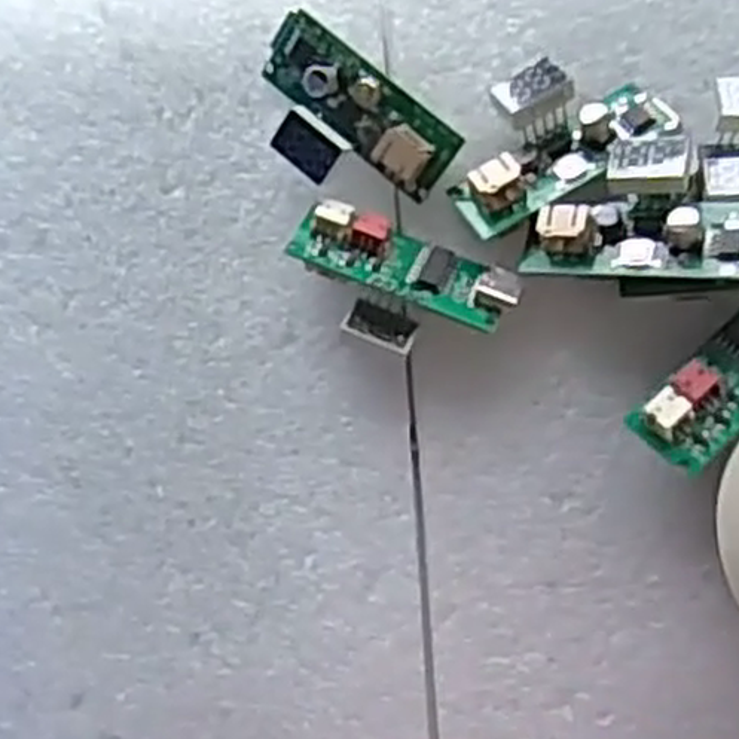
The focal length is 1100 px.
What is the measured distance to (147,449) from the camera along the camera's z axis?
197 mm

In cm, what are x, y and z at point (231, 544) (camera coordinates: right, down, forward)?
(-2.5, 3.1, 19.4)

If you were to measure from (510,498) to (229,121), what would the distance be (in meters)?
0.09

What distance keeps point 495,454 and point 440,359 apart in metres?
0.02

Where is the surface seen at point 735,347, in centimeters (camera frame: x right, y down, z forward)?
(6.0, -0.4, 18.5)

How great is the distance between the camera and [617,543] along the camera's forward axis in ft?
0.62

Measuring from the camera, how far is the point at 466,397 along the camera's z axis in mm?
192

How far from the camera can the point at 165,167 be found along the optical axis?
201mm

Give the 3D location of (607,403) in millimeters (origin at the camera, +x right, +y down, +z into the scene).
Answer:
(41, 6, 191)

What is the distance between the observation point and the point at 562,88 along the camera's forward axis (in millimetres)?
188

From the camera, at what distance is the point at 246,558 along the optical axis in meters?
0.19

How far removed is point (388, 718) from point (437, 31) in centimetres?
12.1

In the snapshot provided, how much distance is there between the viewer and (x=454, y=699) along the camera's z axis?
0.617 feet

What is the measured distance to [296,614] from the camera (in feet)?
0.63

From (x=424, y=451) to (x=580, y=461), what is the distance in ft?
0.09

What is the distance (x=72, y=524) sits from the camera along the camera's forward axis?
7.69 inches

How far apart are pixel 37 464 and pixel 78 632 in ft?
0.10
